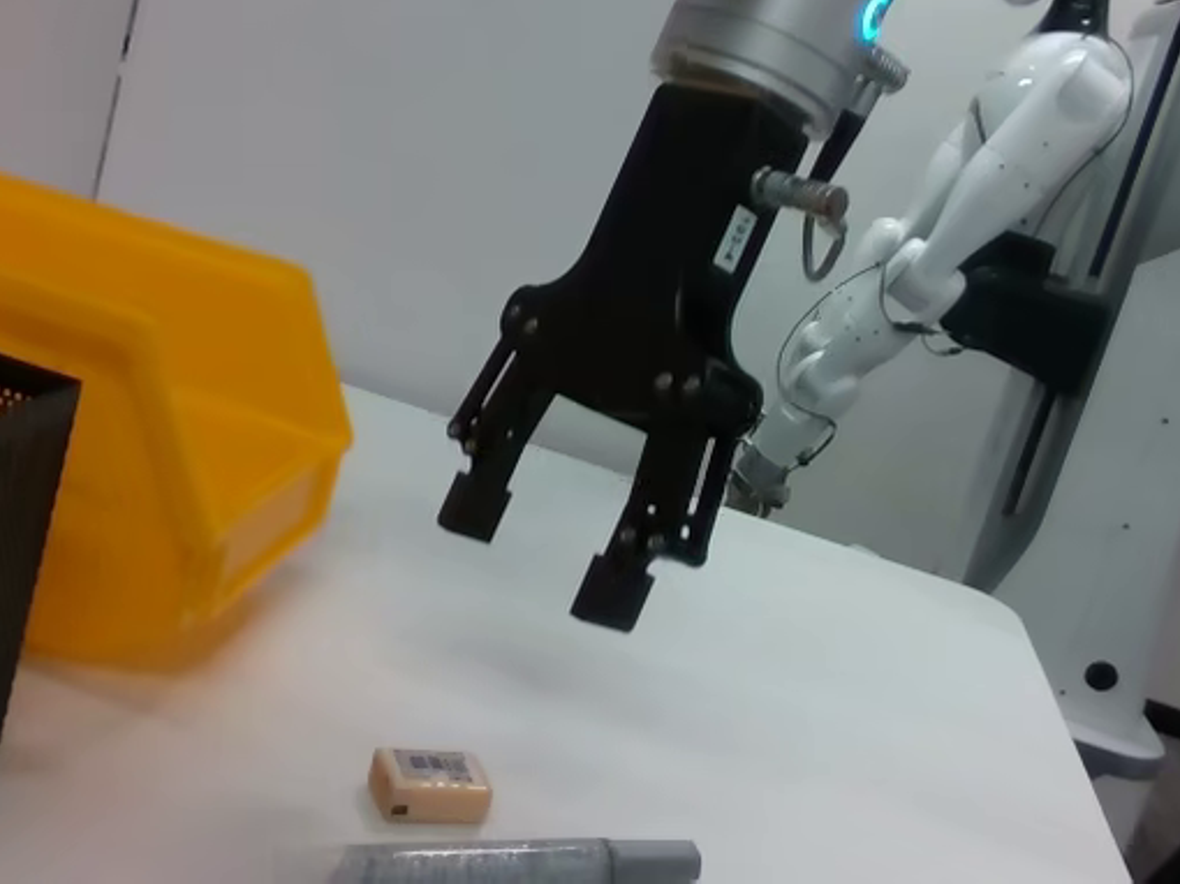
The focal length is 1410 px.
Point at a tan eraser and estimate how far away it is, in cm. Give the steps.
Pixel: (429, 783)
Edge pixels: (368, 784), (490, 791)
Apparent size = sqrt((490 - 368)^2 + (791 - 784)^2) = 122 px
True size ≈ 3.7 cm
Distance from the camera = focal length * true size / apparent size = 1410 * 3.7 / 122 = 42.8 cm
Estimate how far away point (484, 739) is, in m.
0.48
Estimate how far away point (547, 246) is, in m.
0.85
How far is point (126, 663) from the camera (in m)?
0.46
